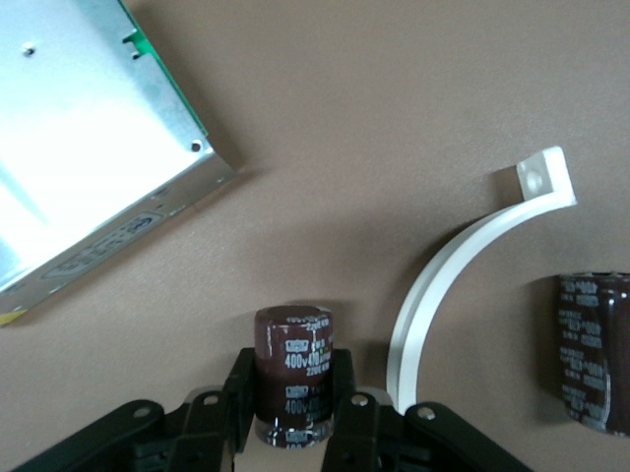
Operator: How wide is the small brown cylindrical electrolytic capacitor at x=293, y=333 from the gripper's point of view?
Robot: 2.6 cm
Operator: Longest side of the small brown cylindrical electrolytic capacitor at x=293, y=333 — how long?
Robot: 4.9 cm
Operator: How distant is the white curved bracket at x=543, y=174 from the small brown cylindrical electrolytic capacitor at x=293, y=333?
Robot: 12.0 cm
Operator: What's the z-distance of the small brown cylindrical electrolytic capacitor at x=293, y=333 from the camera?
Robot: 13.3 cm
